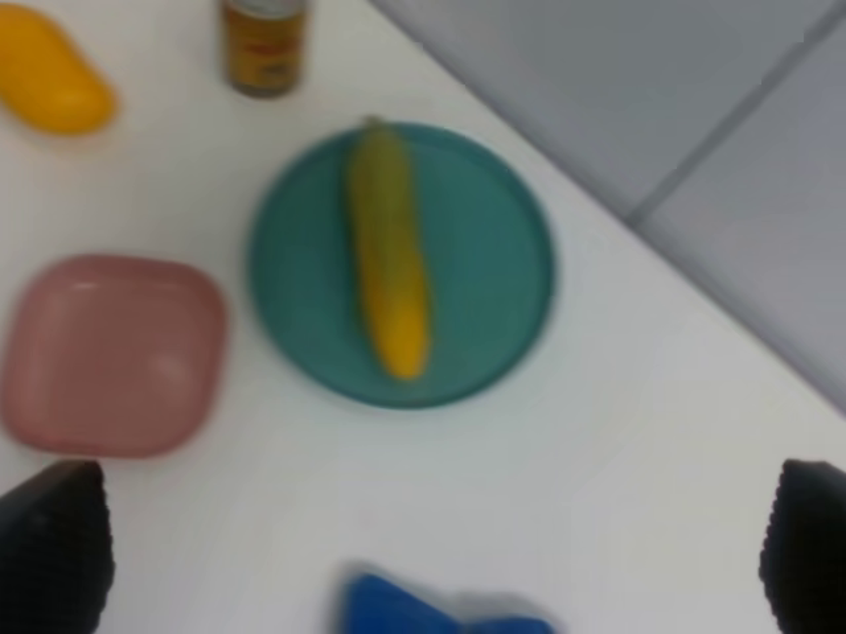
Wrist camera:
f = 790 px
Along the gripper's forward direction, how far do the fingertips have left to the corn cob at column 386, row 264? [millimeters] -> The remaining forward travel before the fingers are even with the corn cob at column 386, row 264 is 421mm.
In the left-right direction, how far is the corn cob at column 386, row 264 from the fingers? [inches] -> The left-right offset of the corn cob at column 386, row 264 with respect to the end effector is 1.0in to the left.
